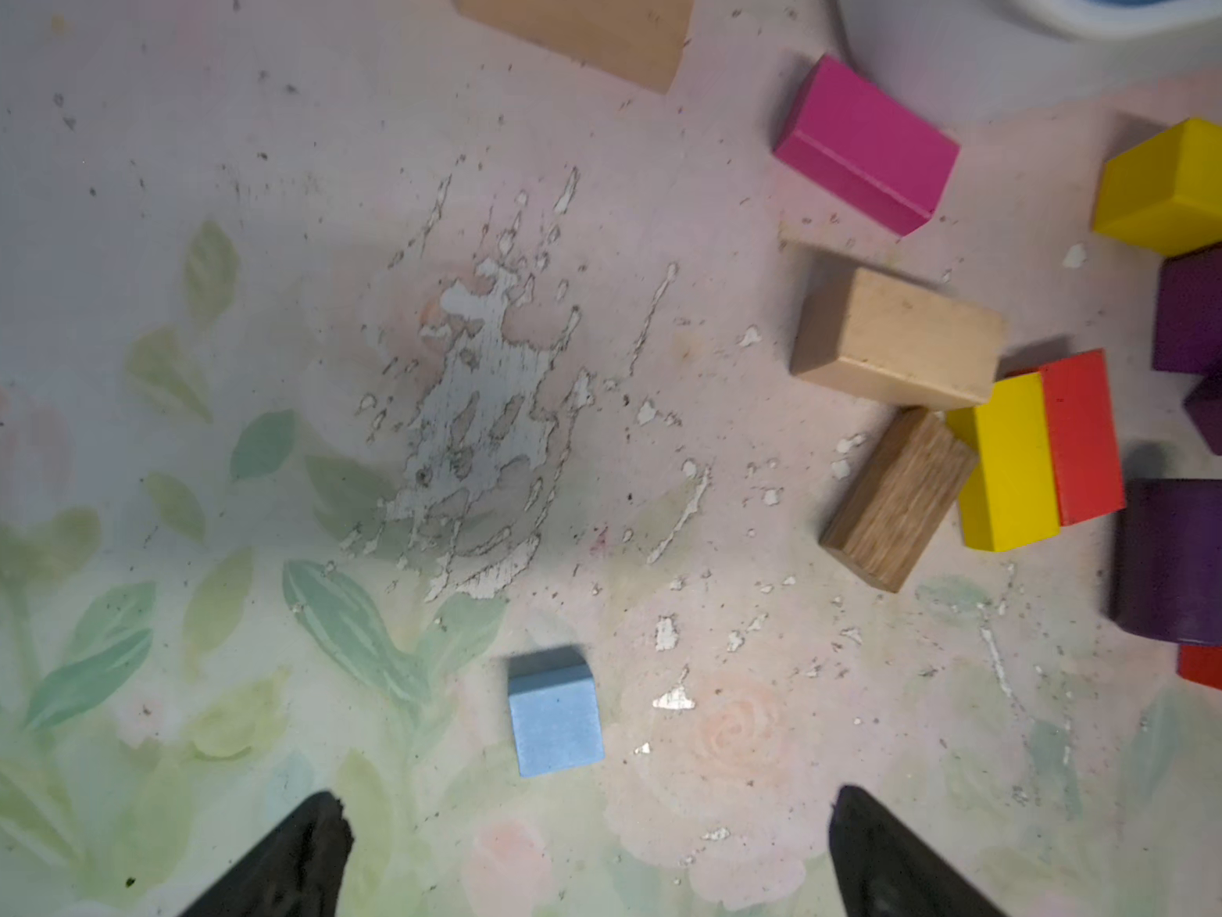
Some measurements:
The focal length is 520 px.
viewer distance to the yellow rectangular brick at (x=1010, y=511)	19.9 cm
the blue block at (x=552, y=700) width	2.9 cm
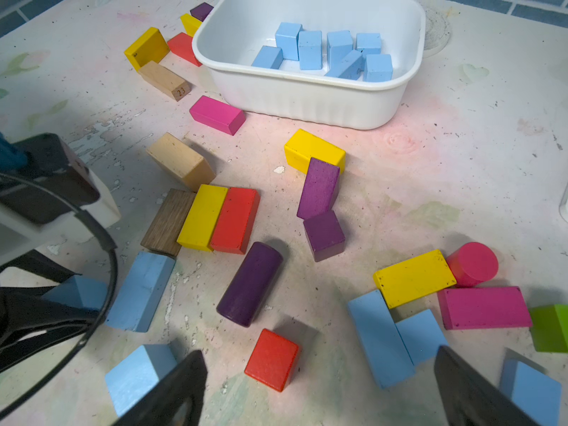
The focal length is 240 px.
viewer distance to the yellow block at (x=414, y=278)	19.6 cm
